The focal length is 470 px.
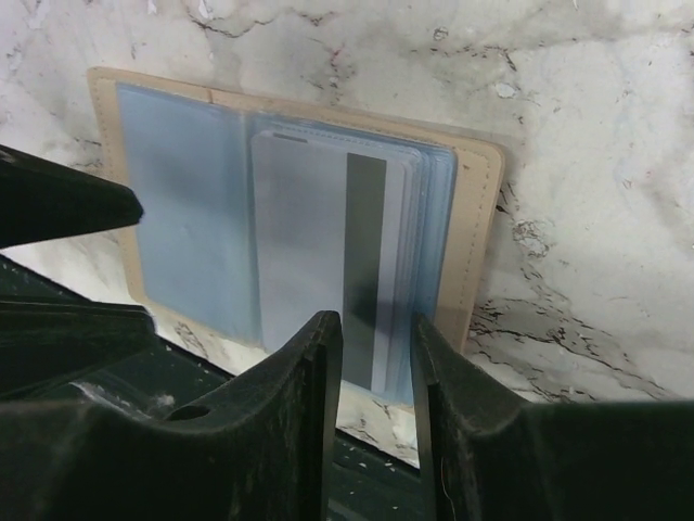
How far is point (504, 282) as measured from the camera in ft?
0.473

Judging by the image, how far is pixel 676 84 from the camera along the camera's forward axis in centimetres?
10.4

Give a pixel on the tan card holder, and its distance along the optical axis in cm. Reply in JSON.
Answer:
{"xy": [484, 206], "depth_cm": 13.3}

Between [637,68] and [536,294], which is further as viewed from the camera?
[536,294]

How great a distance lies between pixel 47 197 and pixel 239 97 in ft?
0.218

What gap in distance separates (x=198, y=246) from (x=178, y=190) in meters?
0.024

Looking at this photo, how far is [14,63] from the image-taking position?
215mm

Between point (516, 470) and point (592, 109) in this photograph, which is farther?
point (592, 109)

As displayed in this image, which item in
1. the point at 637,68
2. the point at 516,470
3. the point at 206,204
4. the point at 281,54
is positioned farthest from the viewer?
the point at 206,204

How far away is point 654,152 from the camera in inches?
4.39

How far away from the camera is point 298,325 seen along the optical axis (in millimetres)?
185

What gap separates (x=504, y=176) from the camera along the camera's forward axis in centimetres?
13.2

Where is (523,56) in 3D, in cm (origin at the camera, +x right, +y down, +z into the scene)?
(4.6, -5.3, 11.8)

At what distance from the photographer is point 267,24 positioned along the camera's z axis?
15.0 centimetres

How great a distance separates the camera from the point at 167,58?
0.174m

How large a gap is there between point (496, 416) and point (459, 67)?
0.097 meters

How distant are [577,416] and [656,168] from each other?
0.355ft

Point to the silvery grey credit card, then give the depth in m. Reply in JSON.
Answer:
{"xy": [303, 239], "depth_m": 0.167}

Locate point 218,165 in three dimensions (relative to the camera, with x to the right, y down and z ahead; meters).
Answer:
(-0.046, -0.034, 0.176)

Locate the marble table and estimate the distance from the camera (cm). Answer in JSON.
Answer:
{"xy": [666, 163], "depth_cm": 11.1}
